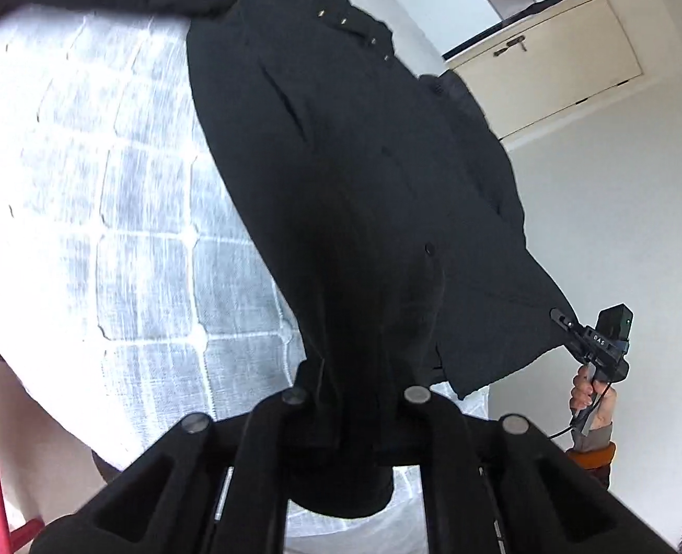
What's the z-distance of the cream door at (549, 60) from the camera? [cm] 179.2
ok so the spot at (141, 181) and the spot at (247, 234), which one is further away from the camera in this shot spot at (247, 234)
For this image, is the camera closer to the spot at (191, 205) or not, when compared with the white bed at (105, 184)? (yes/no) no
